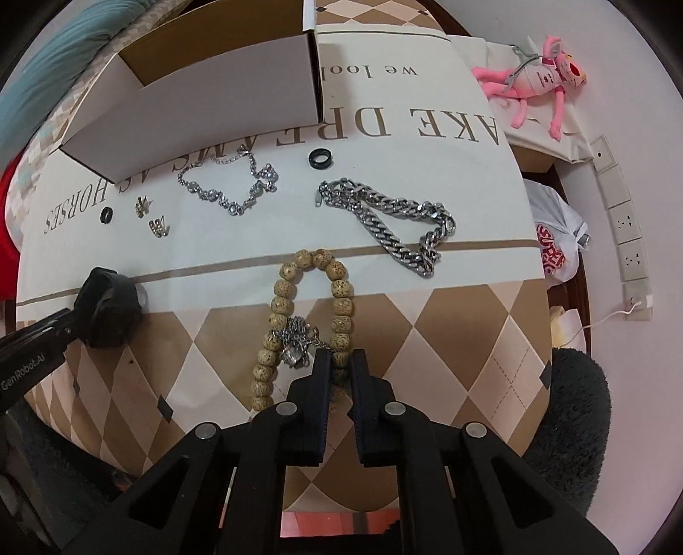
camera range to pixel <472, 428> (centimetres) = 6.2
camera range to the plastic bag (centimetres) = 40.0
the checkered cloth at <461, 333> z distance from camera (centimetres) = 12.9
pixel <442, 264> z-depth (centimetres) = 13.3
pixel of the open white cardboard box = <205, 98>
